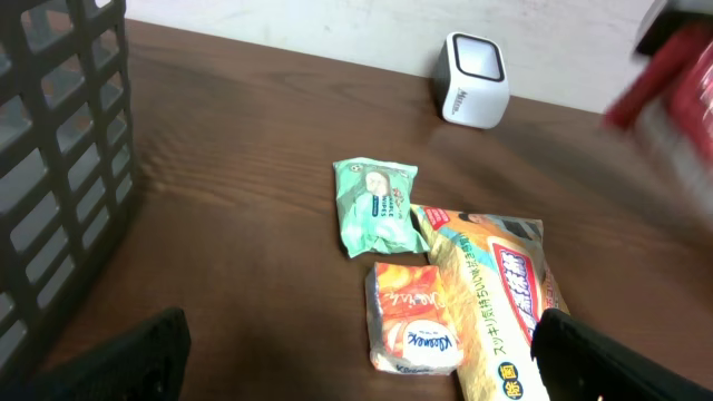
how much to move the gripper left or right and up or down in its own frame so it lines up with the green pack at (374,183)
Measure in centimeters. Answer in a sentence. Move the gripper 1.4 cm right and 5.3 cm down.
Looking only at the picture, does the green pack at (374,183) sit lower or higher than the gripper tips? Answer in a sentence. In the picture, the green pack at (374,183) appears higher than the gripper tips.
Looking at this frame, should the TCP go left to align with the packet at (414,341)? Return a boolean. False
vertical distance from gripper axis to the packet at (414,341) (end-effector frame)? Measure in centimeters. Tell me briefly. Looks like 10.6 cm down.
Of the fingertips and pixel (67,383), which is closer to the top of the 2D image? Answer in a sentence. The fingertips are nearer the top of the 2D image than pixel (67,383).
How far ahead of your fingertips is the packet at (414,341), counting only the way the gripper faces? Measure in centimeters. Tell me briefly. Something like 9.4 cm.
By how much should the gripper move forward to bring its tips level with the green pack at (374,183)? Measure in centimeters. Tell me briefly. Approx. 22.1 cm.
